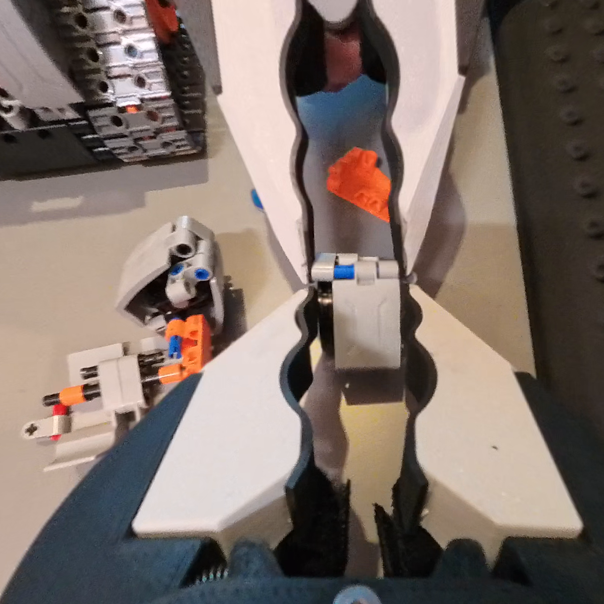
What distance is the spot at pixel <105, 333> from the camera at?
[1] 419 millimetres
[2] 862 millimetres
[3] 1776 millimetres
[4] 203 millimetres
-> [4] 203 millimetres
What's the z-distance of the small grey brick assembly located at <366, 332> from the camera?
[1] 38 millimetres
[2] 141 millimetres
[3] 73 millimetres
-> [2] 141 millimetres
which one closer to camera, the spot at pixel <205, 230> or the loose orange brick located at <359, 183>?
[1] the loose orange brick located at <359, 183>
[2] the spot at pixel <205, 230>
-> [2] the spot at pixel <205, 230>
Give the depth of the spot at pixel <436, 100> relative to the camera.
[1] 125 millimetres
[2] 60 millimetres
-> [1] 125 millimetres
